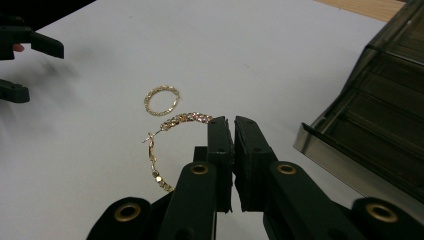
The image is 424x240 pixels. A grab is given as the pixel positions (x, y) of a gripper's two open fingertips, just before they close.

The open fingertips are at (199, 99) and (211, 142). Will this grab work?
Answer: Yes

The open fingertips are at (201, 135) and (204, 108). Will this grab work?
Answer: Yes

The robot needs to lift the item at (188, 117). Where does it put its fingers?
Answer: [[201, 144], [203, 100]]

